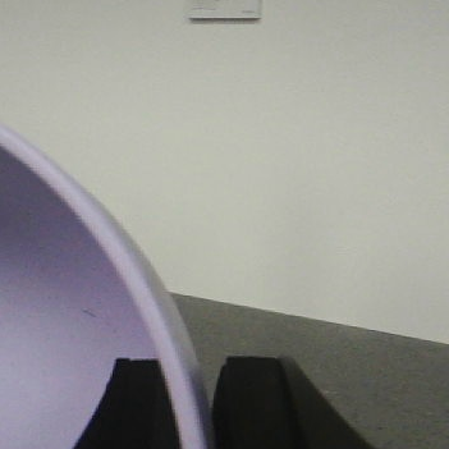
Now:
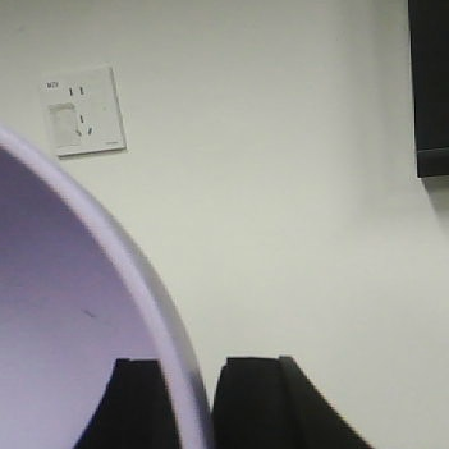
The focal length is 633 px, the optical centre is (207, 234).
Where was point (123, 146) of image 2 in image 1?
[258, 16]
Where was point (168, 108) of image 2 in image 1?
out of view
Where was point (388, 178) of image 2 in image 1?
out of view
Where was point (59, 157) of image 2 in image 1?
[191, 19]
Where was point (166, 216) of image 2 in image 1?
[286, 93]
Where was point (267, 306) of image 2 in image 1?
[365, 194]
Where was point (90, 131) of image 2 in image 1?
out of view
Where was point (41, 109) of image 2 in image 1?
out of view
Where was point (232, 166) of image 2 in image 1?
[362, 53]
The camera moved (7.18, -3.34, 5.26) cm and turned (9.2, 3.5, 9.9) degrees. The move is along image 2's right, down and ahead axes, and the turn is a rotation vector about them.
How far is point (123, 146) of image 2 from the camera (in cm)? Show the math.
Match in image 1: (258, 16)
Lens distortion: small
With the camera's turn undone = (258, 16) rotated by (-9.2, -3.5, -9.9) degrees = (190, 122)
Parallax in x = 190 - 123 = 67 px
Pixels from centre = 190 - 207 = -17 px
Depth = (focal length × move right - pixels from centre × move ahead) / parallax = (633 × 7.18 - (-17) × 5.26) / 67 = (4544.94 - (-89.42)) / 67 = 4634.36 / 67 = 69.2 cm
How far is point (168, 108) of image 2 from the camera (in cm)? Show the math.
Match in image 1: out of view, so can't triangulate
Estimated depth ≈ 67.7 cm
